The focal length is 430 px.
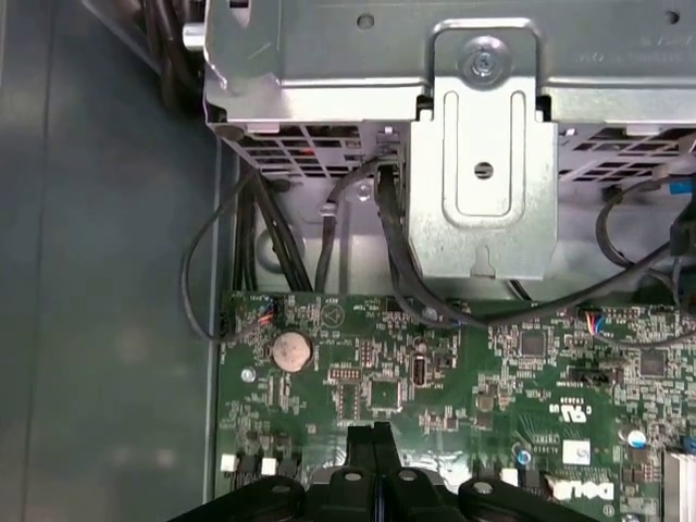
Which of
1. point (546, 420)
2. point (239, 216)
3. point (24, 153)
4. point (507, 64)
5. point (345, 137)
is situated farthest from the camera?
point (239, 216)

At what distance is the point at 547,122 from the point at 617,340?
0.127 metres

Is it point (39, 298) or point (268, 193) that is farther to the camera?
point (268, 193)

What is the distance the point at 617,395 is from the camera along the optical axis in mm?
212

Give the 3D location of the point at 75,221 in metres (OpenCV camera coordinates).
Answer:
(-0.080, -0.013, 0.126)

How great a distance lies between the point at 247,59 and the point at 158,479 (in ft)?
0.550

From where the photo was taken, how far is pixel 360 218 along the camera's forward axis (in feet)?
0.791

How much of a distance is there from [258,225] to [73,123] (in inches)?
5.03

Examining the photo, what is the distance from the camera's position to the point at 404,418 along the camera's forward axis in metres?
0.221

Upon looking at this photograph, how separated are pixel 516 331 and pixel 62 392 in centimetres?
19.3

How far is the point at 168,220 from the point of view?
0.179m

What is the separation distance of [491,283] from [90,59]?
0.199 m

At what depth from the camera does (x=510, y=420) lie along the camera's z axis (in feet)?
0.710

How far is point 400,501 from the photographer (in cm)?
9.5

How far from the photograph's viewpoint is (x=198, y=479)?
214mm

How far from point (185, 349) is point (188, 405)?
0.028 m

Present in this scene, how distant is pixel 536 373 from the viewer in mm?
216

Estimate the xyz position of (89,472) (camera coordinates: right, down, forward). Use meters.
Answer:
(-0.081, 0.065, 0.134)

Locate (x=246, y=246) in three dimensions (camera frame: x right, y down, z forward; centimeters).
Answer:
(-5.7, -1.1, 24.6)

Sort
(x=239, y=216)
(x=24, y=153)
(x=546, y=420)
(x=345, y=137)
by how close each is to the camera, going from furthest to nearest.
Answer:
(x=239, y=216) > (x=546, y=420) > (x=345, y=137) > (x=24, y=153)

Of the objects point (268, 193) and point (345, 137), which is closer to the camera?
point (345, 137)

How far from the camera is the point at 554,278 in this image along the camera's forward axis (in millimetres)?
230

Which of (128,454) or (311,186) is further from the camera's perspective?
(311,186)
